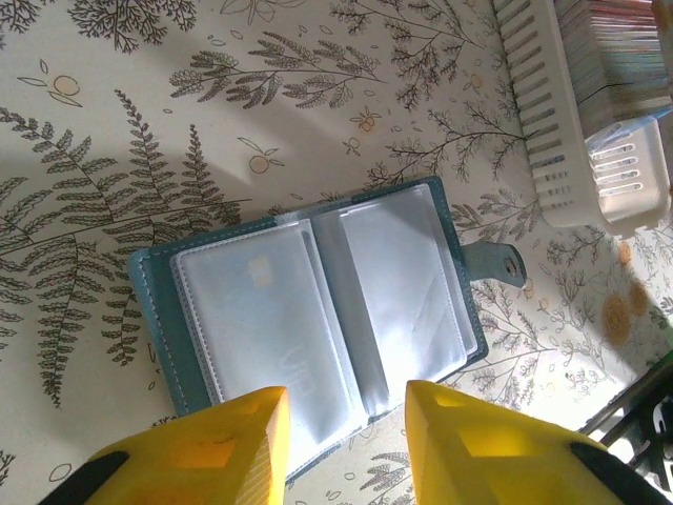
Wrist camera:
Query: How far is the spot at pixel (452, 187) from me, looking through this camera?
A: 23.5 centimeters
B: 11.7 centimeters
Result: A: 23.5 centimeters
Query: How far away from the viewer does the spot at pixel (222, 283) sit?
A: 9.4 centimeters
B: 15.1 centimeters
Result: B: 15.1 centimeters
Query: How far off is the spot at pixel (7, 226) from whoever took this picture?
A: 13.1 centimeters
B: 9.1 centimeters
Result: A: 13.1 centimeters
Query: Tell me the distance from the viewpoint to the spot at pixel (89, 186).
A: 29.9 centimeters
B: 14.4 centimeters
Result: B: 14.4 centimeters
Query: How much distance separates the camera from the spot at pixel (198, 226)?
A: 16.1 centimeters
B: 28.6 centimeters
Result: A: 16.1 centimeters
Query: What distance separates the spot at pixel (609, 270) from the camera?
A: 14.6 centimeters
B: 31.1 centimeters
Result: B: 31.1 centimeters
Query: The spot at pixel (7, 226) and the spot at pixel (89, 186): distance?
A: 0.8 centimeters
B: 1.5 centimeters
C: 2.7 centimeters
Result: C: 2.7 centimeters
